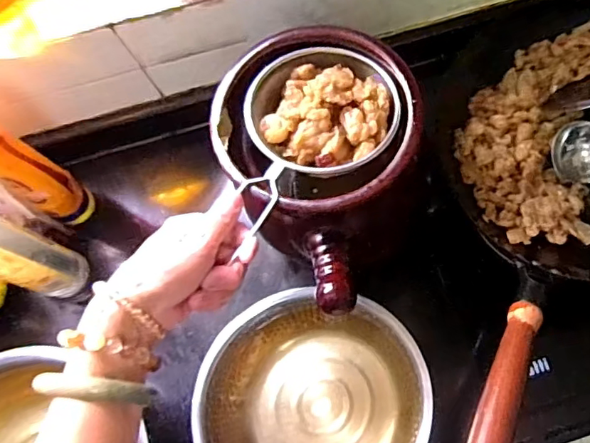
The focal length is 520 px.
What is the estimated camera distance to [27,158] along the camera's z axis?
635 mm

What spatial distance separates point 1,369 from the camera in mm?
637

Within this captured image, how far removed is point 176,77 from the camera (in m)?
0.73

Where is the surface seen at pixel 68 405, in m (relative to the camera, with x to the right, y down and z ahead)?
(-0.141, 0.123, 0.369)

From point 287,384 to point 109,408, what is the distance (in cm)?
29.2

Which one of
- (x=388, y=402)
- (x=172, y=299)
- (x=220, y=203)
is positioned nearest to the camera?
(x=172, y=299)

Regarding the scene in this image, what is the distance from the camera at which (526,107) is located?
0.58 meters

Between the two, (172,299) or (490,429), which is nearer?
(490,429)

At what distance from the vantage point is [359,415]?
1.868ft

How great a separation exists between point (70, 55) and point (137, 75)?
0.231 feet

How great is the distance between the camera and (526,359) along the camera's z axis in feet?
1.30

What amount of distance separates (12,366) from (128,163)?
1.032ft

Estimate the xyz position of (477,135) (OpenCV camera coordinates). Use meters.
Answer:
(0.210, -0.096, 0.565)

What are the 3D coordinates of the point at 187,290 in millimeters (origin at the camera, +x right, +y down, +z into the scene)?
(-75, 55, 414)

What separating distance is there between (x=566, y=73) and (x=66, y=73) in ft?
1.89

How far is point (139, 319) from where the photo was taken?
1.309 ft

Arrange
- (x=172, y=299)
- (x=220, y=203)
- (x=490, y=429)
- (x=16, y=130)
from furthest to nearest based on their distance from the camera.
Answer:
1. (x=16, y=130)
2. (x=220, y=203)
3. (x=172, y=299)
4. (x=490, y=429)

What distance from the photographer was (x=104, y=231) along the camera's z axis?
0.77 metres

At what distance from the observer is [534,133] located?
58.2 cm

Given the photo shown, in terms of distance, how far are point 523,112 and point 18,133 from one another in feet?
1.95

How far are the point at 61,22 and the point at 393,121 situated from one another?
0.39 m

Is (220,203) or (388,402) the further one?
(388,402)

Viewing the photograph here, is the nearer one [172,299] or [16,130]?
[172,299]
